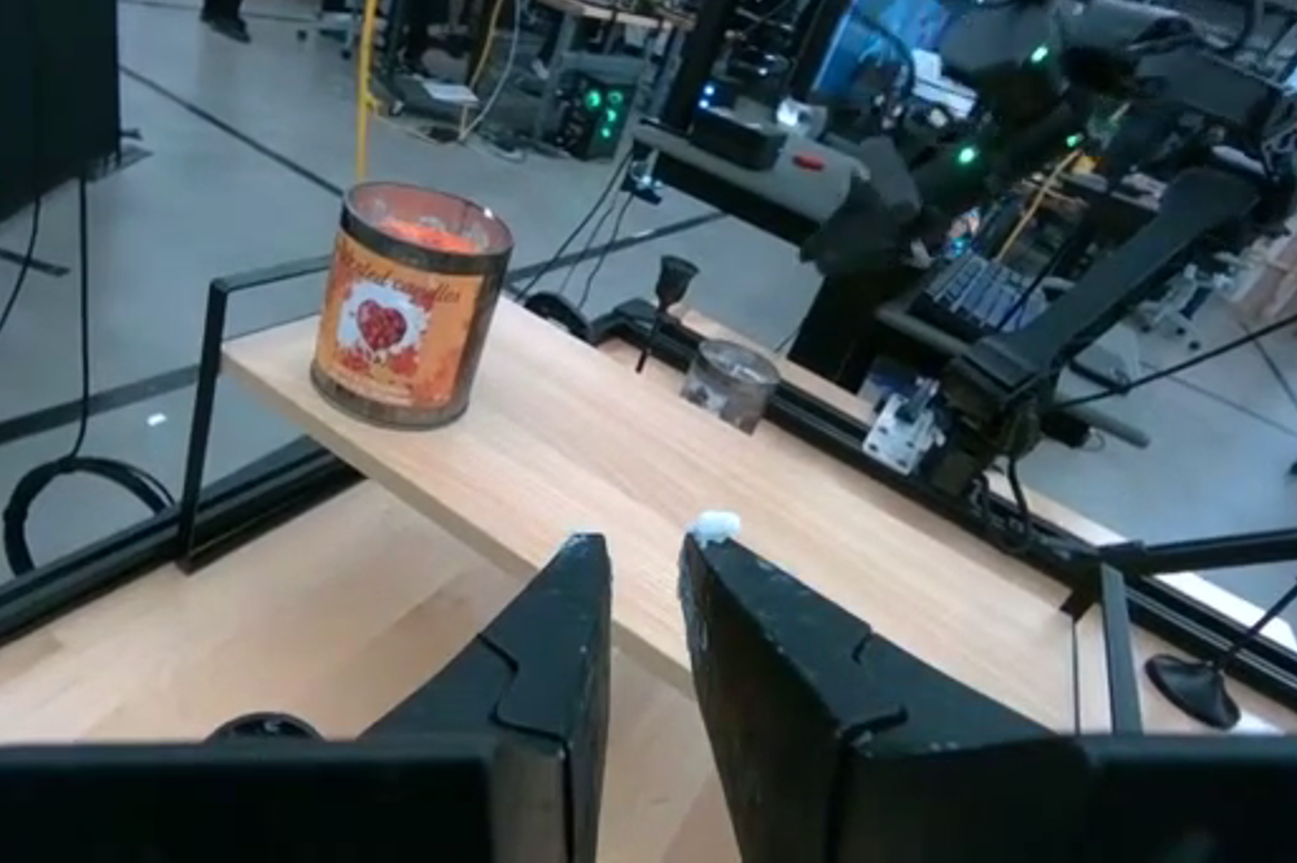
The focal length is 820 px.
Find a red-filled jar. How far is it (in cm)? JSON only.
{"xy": [420, 246], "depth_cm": 32.7}
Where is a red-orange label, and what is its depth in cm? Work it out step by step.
Location: (397, 309)
Edges: (324, 307), (466, 343)
Apparent span = √((466 − 324)² + (343 − 307)²) = 146 px
Real span ≈ 6.4 cm
Distance from the camera = focal length × real span ÷ apparent span = 820 × 6.4 ÷ 146 = 35.9 cm
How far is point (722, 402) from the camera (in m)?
0.703
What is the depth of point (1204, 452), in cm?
331.3
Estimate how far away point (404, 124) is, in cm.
409.9
